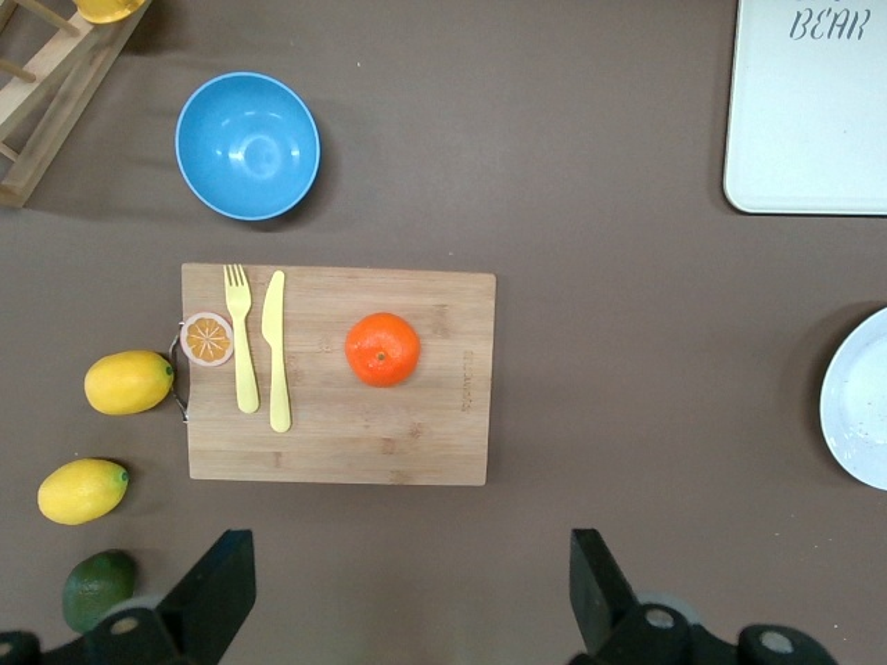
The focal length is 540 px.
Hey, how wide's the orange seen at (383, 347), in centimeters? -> 7 centimeters
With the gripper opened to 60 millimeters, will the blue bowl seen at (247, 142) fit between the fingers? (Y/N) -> N
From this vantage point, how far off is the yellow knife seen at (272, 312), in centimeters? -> 56 centimeters
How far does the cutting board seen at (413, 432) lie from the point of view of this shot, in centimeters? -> 59 centimeters
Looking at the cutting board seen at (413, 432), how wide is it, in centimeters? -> 33 centimeters
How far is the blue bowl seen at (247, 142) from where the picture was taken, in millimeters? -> 543 millimeters
